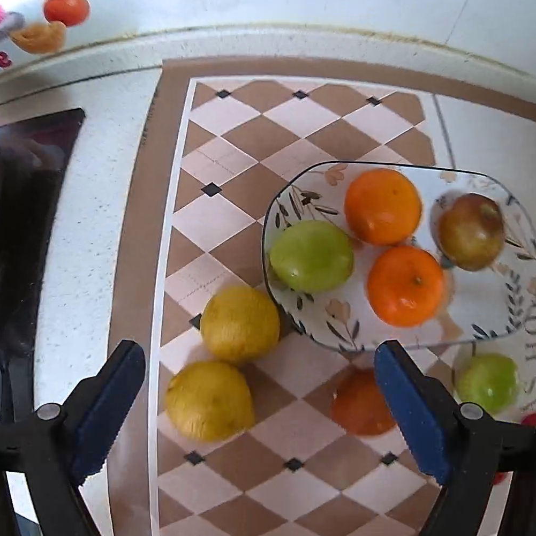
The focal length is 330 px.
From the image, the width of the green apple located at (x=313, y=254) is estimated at 6.0 cm.
